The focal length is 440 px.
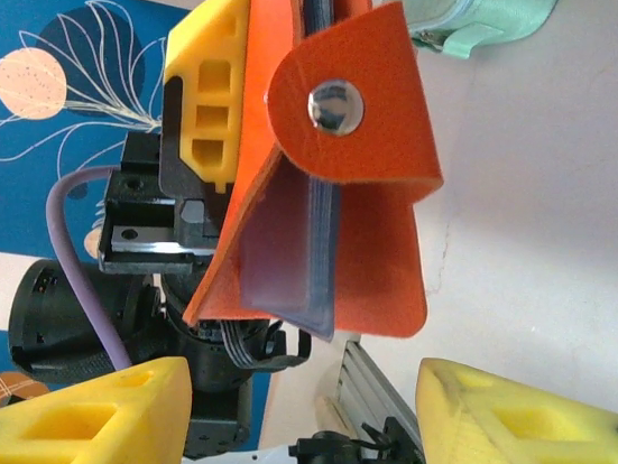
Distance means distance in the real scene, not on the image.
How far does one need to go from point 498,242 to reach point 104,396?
0.42m

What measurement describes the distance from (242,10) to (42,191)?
2.137 feet

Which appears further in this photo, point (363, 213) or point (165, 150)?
point (165, 150)

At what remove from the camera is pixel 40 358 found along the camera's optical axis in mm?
202

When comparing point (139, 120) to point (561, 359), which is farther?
point (139, 120)

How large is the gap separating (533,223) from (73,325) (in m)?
0.36

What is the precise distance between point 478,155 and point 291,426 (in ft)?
1.89

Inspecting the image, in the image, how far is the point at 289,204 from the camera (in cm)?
9.2

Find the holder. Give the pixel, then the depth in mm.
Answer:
[361, 121], 81 mm

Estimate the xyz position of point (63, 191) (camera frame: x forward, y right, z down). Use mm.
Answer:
(203, -116, -19)

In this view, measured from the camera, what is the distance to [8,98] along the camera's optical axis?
2.046ft

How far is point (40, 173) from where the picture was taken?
648 mm

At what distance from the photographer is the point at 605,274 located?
1.020ft

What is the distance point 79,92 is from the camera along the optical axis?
64.1 cm

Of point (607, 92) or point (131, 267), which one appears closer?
point (131, 267)

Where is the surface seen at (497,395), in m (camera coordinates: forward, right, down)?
(0.075, 0.032, 0.027)

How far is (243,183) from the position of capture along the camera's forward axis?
3.78 inches

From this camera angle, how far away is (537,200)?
1.260 feet
